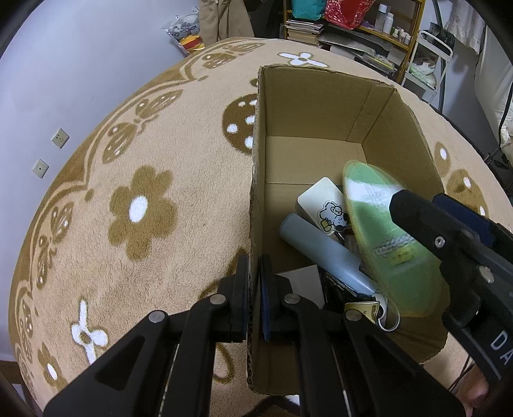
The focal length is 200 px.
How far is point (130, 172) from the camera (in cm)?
24.4
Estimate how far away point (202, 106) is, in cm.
28.1
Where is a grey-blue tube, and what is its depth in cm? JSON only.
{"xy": [324, 253], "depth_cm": 16.0}
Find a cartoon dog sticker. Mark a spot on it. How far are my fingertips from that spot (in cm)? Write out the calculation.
Where the fingertips would meet: pixel (253, 261), depth ≈ 13.1 cm
Cartoon dog sticker: pixel (332, 215), depth ≈ 17.9 cm
Ahead = object depth - fingertip depth = 17.9 - 13.1 = 4.8 cm
Right of the fingertips ≈ 7.6 cm
Down from the fingertips ≈ -3.0 cm
Total distance = sqrt(ahead^2 + right^2 + down^2) = sqrt(4.8^2 + 7.6^2 + (-3.0)^2) = 9.5 cm
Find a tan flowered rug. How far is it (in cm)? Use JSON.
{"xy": [141, 205], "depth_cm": 22.2}
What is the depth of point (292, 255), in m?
0.19
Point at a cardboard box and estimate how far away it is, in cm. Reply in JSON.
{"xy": [321, 106], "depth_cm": 18.3}
